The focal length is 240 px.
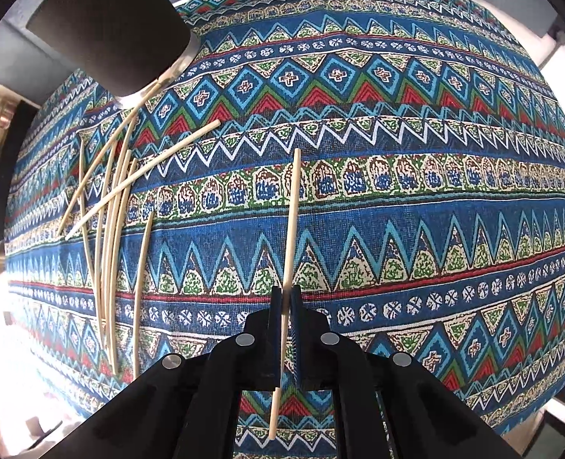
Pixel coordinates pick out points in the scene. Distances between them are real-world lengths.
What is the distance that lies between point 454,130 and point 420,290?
0.393ft

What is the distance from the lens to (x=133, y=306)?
0.153m

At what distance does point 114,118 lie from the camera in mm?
188

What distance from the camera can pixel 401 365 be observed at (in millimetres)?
61

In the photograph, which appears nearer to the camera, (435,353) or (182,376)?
(182,376)

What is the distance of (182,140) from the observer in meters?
0.157

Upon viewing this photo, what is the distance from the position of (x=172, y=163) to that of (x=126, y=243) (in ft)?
0.245

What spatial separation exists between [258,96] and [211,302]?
0.496ft

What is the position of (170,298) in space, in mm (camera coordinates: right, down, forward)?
(-79, 48, 147)

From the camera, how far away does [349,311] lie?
13.0 cm

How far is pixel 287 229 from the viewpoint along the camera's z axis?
13.4 cm

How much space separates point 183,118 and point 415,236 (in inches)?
7.58

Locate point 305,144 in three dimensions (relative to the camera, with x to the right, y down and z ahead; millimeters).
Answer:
(15, -54, 144)

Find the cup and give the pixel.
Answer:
[108,30]

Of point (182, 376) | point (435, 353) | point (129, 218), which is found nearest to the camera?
point (182, 376)

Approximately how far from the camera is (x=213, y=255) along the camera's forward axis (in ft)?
0.483

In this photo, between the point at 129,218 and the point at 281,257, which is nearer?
the point at 281,257

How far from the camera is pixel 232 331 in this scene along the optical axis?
0.139 meters
